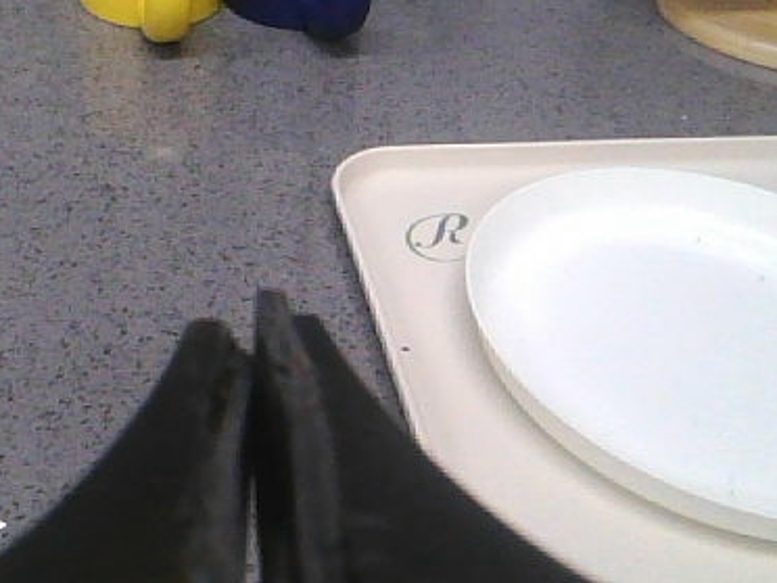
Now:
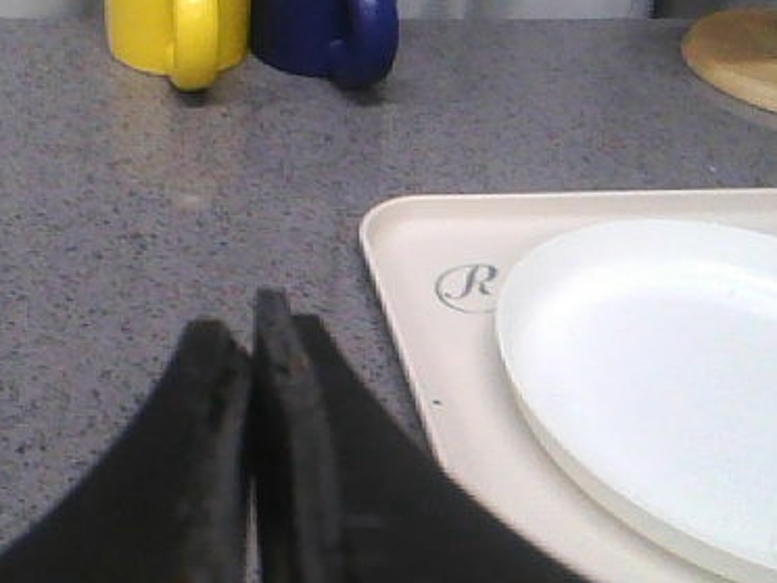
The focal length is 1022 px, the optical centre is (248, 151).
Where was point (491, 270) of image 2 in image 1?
[462, 219]
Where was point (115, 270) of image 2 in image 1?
[85, 222]
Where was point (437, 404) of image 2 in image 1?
[406, 351]
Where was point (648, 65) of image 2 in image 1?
[623, 16]
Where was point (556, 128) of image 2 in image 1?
[530, 79]
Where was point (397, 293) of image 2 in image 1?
[368, 243]
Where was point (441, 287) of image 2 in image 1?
[412, 236]
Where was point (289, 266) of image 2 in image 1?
[260, 217]
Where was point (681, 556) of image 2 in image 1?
[645, 497]
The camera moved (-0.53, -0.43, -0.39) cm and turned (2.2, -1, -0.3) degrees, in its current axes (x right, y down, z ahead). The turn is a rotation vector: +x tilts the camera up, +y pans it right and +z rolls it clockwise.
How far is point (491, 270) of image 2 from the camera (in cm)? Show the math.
In image 1: (462, 219)
Lens distortion: small
Without the rotation = (462, 219) rotated by (-2.2, 1, 0.3) degrees = (481, 260)
Shift in x = 481 - 491 = -10 px
Pixels from centre = 481 - 248 = 233 px
Depth = (focal length · move right - pixels from centre · move ahead) / shift = (1022 · (-0.53) - 233 · (-0.39)) / (-10) = (-541.66 - (-90.87)) / (-10) = -450.79 / (-10) = 45.1 cm
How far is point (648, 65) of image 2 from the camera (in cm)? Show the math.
In image 1: (623, 16)
Lens distortion: small
Without the rotation = (623, 16) rotated by (-2.2, 1, 0.3) degrees = (642, 57)
Shift in y = 57 - 65 = -8 px, too small to triangulate
Estimated depth ≈ 63.6 cm
